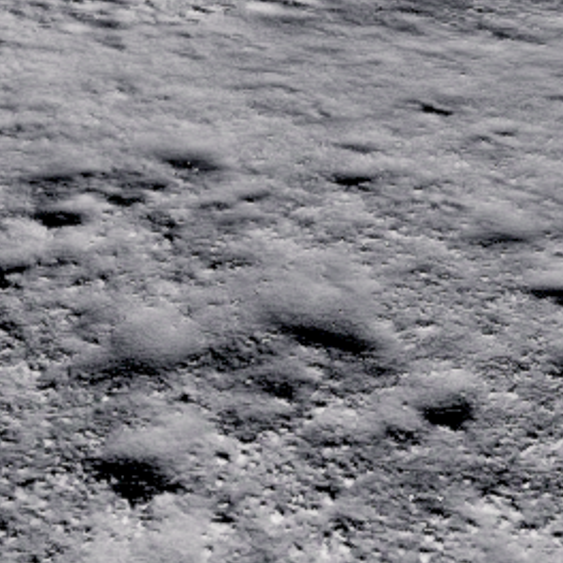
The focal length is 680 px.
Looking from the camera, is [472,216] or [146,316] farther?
[472,216]

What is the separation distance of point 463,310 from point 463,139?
4.10m

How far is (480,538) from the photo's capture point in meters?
4.68

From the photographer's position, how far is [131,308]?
6998mm

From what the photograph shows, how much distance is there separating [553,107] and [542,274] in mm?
4976

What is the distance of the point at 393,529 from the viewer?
4.81 meters

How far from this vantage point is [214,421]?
5734 millimetres

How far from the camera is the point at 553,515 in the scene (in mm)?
4751

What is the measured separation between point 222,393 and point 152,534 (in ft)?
4.10

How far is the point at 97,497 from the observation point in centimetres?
528

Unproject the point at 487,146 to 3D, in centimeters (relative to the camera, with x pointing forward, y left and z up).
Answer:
(952, -303, 198)

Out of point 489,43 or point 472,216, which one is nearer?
point 472,216

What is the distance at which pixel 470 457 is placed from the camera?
17.0ft

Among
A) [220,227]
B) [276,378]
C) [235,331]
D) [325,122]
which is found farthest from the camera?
[325,122]

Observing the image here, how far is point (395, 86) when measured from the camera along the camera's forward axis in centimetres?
1177

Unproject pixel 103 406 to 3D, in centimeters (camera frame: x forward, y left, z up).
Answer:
(598, 134, -91)

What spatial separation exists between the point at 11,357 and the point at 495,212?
5261mm

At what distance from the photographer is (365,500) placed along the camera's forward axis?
502 cm

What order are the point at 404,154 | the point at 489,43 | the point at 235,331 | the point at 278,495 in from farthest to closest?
the point at 489,43
the point at 404,154
the point at 235,331
the point at 278,495

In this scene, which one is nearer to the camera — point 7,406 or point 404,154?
point 7,406

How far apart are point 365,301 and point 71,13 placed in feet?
43.6

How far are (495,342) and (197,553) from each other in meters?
2.97

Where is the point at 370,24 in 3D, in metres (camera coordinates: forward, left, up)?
(15.34, -2.10, 6.12)
